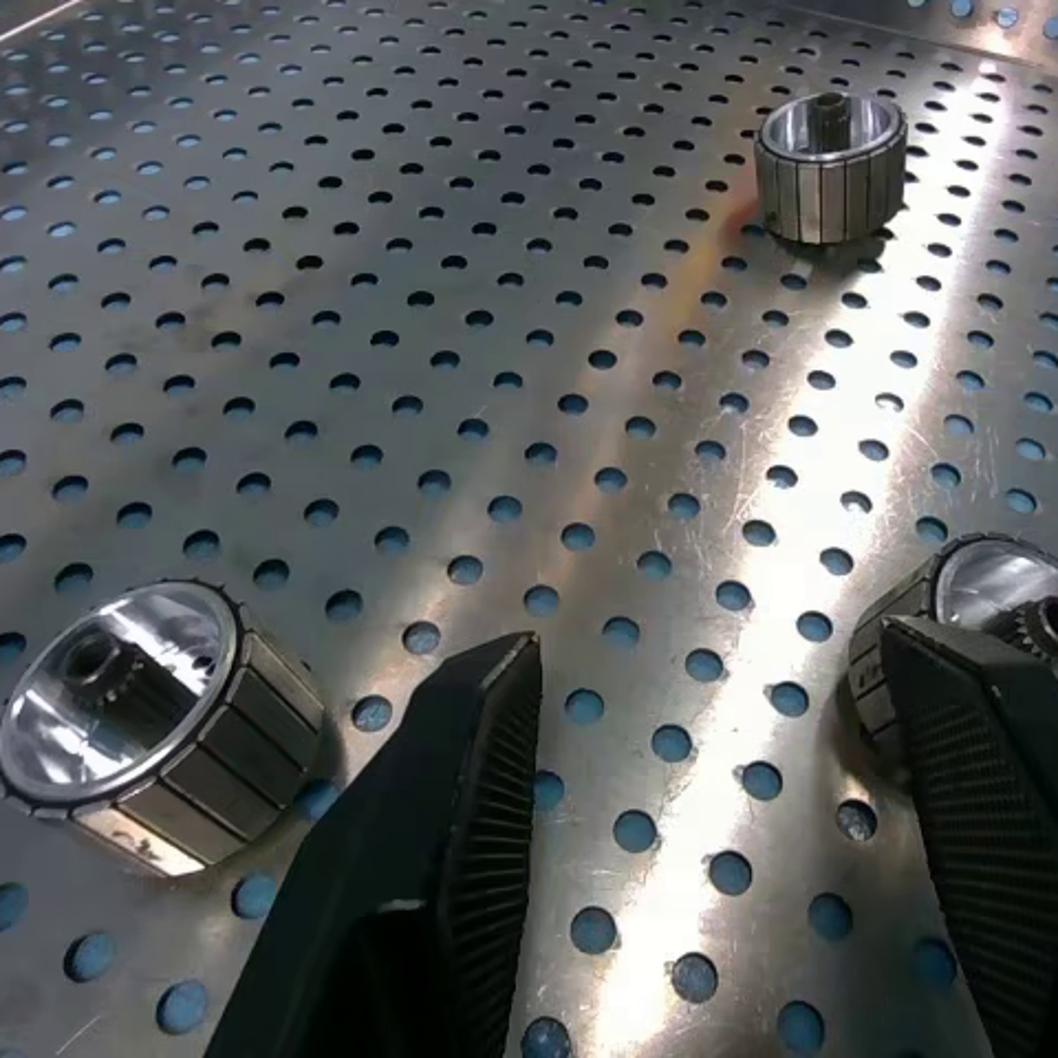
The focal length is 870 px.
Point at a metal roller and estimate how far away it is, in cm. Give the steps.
Location: (832, 153)
Opposite edges: (830, 93), (830, 241)
Span in pixels = 241 - 93 = 148 px
Physical span: about 3.6 cm
Distance from the camera = focal length * physical span / span in pixels = 870 * 3.6 / 148 = 21.2 cm
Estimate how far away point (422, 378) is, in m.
0.184
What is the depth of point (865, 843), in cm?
12.1
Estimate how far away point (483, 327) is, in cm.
19.6
